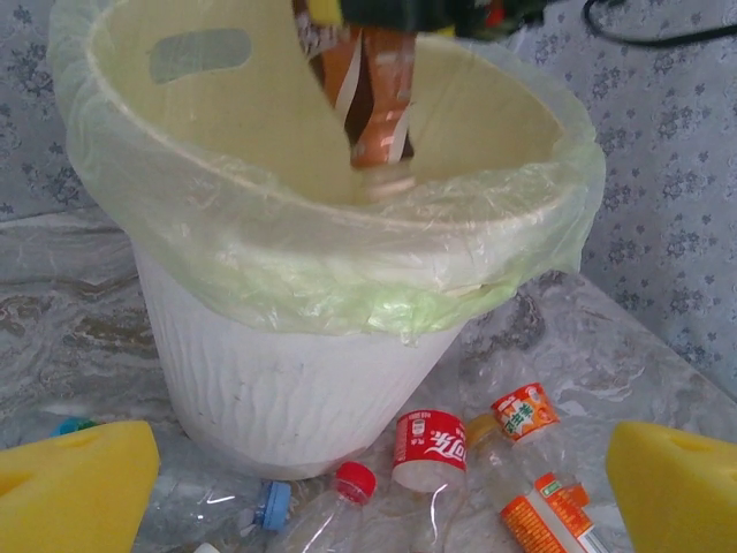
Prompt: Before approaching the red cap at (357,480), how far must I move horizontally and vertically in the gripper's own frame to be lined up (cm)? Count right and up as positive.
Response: [-1.6, -21.9]

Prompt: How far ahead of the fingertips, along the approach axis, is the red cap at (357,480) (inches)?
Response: 6.9

